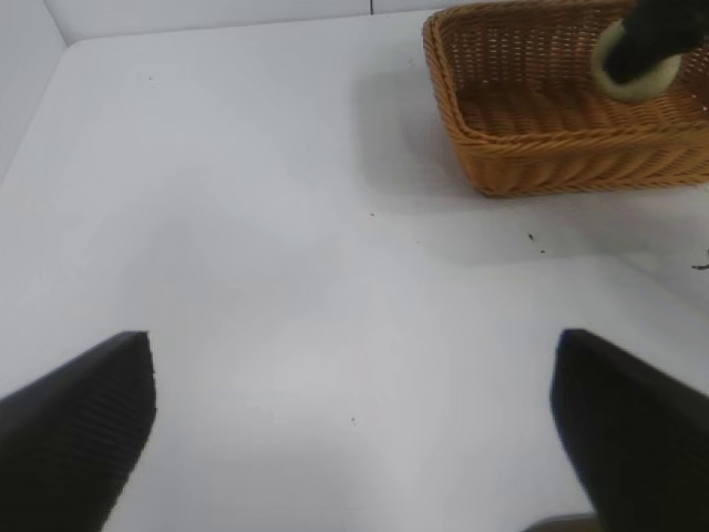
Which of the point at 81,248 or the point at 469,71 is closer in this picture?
the point at 81,248

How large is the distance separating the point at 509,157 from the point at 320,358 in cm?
17.8

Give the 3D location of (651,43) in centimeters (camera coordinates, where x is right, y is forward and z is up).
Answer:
(16.5, 32.8, 11.8)

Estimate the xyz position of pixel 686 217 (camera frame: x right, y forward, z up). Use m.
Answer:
(0.240, 0.426, 0.025)

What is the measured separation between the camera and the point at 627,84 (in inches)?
14.52

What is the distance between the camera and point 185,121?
0.51 meters

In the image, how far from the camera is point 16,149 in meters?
0.49

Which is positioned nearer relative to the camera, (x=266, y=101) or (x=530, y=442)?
(x=530, y=442)

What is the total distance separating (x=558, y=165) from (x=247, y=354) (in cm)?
24.4

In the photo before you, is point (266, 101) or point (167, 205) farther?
point (266, 101)

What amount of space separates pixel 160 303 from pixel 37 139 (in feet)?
0.75

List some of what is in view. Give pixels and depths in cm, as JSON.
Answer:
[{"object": "pastry", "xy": [637, 81], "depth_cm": 36.5}, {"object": "basket", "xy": [532, 155], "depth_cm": 37.1}]

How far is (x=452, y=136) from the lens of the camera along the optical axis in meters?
0.38

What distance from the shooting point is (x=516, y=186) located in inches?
16.71

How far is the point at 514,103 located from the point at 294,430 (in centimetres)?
33.0

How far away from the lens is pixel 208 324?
0.38 meters

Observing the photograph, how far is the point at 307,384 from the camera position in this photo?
0.35 meters

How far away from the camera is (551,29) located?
48.0cm
